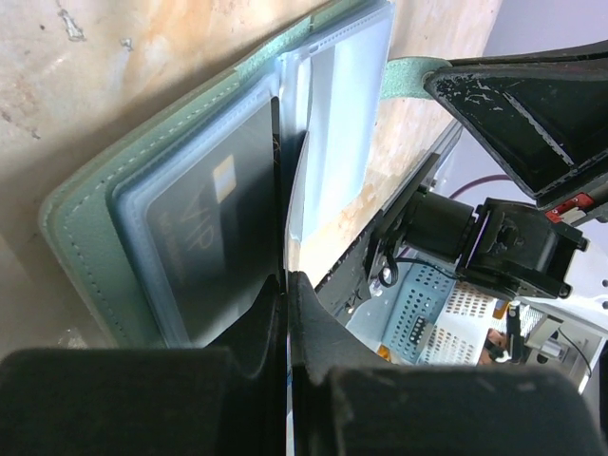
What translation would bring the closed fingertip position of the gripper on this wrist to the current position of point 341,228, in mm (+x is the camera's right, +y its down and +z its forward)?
(30, -19, 124)

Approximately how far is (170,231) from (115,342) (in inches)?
1.14

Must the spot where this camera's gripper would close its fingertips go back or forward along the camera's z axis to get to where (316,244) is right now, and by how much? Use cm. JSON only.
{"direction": "forward", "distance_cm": 8.9}

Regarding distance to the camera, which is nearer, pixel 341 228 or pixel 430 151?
pixel 341 228

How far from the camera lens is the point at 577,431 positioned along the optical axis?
31 mm

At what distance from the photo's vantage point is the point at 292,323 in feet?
0.31

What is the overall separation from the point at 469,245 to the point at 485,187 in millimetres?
334

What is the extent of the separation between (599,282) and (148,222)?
41.1 cm

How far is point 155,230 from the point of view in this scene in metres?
0.09

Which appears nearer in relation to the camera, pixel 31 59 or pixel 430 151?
pixel 31 59

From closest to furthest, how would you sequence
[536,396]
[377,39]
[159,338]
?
[536,396] < [159,338] < [377,39]

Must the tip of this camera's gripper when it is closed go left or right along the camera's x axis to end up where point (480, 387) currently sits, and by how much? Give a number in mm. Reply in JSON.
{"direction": "right", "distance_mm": 20}

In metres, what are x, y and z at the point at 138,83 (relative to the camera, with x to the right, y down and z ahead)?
(-0.034, -0.030, 0.083)

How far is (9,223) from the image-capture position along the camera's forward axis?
0.07 metres

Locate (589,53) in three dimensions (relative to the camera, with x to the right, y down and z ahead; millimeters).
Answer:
(125, -77, 184)

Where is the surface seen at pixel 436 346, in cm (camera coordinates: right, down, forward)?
(25.0, 22.4, 78.7)

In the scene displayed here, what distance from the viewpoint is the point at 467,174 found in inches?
27.76

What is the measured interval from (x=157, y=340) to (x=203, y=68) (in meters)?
0.07

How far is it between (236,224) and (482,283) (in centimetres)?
32.2

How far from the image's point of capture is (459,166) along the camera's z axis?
708 mm

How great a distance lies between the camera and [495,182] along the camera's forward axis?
0.68m

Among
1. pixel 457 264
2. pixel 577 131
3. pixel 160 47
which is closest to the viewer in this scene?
pixel 160 47

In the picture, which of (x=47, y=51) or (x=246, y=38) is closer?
(x=47, y=51)

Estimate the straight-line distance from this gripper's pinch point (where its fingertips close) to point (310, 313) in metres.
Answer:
0.05

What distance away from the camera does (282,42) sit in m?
0.12

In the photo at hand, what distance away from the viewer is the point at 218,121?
0.10 meters

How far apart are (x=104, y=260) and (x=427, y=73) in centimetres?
18.4
